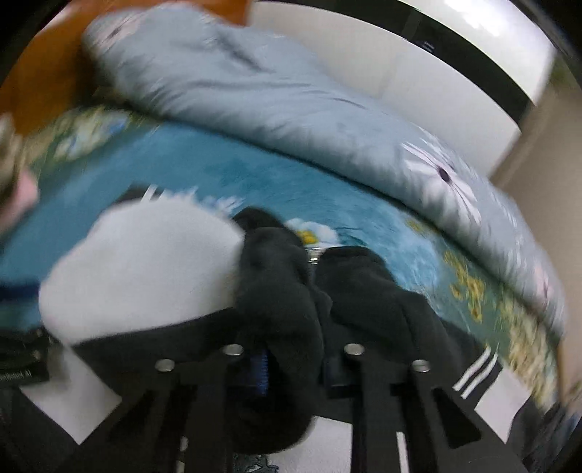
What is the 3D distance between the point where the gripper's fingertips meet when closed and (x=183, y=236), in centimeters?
10.5

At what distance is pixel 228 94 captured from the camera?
36.1 cm

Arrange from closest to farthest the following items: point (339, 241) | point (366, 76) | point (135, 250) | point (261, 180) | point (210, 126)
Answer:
point (135, 250) < point (339, 241) < point (261, 180) < point (210, 126) < point (366, 76)

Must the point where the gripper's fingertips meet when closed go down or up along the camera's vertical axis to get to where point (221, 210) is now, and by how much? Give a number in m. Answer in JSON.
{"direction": "up", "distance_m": 0.084}

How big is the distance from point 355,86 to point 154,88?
4.356 ft

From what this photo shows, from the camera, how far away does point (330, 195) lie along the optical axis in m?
0.33

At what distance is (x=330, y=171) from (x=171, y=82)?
40.3 centimetres

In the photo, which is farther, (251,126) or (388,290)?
(251,126)

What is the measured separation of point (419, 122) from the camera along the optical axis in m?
1.14

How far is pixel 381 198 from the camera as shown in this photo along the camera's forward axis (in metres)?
0.36

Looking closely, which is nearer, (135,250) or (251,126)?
(135,250)

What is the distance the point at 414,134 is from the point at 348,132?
0.42 meters

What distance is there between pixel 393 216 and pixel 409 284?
13.3 centimetres

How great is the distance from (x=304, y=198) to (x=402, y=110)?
1410mm

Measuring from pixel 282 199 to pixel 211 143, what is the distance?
0.594ft

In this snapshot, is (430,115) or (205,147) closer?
(205,147)

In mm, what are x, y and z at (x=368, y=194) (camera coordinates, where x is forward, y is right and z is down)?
(362, 136, -98)

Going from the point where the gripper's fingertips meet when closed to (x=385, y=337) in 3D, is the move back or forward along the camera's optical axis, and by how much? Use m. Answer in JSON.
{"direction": "forward", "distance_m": 0.026}

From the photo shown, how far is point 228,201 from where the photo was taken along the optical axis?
0.27 meters

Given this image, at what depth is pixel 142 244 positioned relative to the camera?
14.9cm

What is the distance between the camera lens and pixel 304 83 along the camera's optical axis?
1.647ft

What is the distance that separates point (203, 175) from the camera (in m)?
0.28

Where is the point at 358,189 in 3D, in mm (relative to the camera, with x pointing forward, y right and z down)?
(362, 119, -105)

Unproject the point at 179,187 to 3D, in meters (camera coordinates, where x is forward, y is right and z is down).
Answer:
(0.259, -0.145, -0.082)

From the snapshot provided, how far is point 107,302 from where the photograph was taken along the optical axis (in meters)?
0.12

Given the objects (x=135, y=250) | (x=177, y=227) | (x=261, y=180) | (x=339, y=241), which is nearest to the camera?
(x=135, y=250)

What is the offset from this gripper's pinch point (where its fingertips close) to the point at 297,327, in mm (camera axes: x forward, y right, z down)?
(-31, 2, -1)
